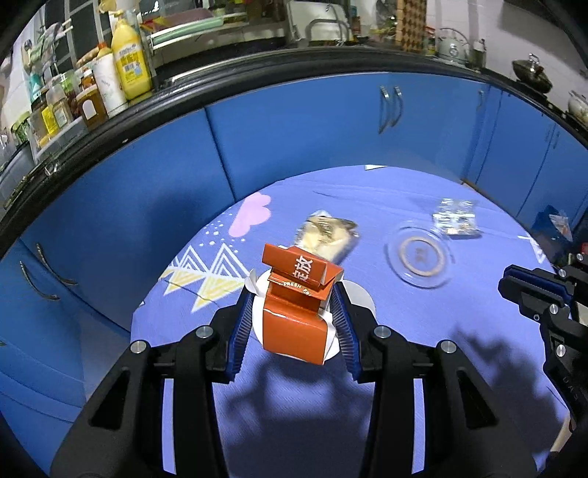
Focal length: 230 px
The white paper cup located at 350,293 appears at a camera distance of 0.107 meters.
Along the camera's viewing axis, the spot at pixel 436,157 is 0.695 meters out.
The crumpled orange carton located at 294,323 has a depth from the camera of 0.091 meters.
Between the spot at pixel 408,330 and the spot at pixel 433,72, the one that lies farther from the camera is the spot at pixel 433,72.
Ranking the spot at pixel 273,114 and the spot at pixel 353,119 by depth, the farther comes out as the spot at pixel 353,119.
The real-world distance between the crumpled orange carton located at 294,323 and the spot at pixel 273,114 is approximately 0.301 meters.
The depth at the spot at pixel 378,397 is 0.051 meters.
